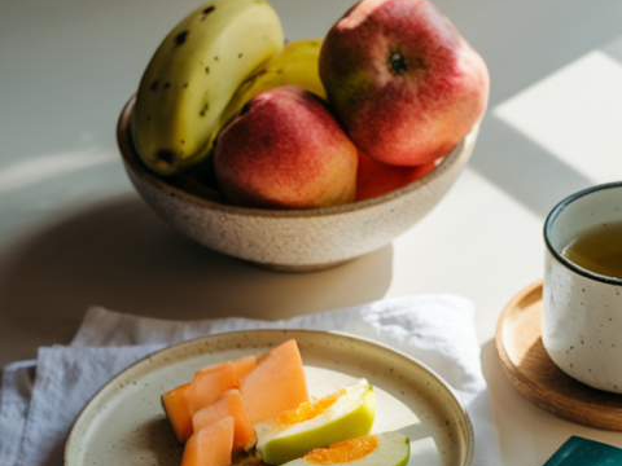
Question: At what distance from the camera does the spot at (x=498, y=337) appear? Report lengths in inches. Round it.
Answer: 47 inches.

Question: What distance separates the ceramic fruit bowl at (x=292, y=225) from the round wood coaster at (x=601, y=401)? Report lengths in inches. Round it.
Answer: 8 inches.

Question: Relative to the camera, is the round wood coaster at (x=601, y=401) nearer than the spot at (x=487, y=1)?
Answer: Yes.

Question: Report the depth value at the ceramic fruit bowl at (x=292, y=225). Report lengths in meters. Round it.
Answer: 1.19 meters.

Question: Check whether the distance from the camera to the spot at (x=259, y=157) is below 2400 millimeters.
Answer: Yes.

